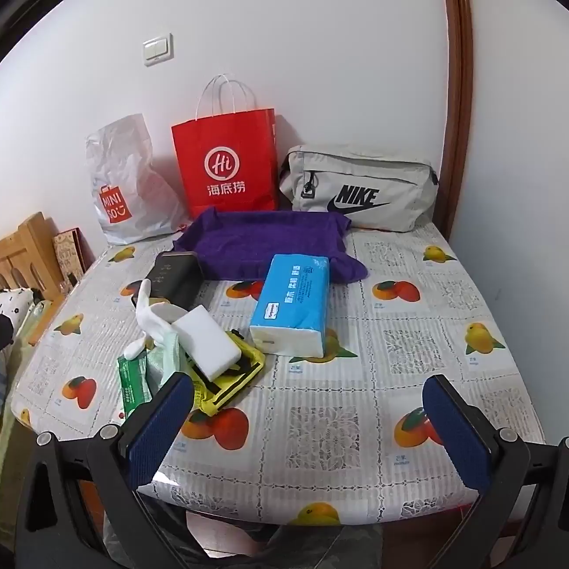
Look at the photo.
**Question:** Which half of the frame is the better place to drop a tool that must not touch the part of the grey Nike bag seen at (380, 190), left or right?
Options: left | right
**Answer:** left

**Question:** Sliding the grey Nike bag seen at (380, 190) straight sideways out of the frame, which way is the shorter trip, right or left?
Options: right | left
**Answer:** right

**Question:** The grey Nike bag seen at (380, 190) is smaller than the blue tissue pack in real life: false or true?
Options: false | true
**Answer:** false

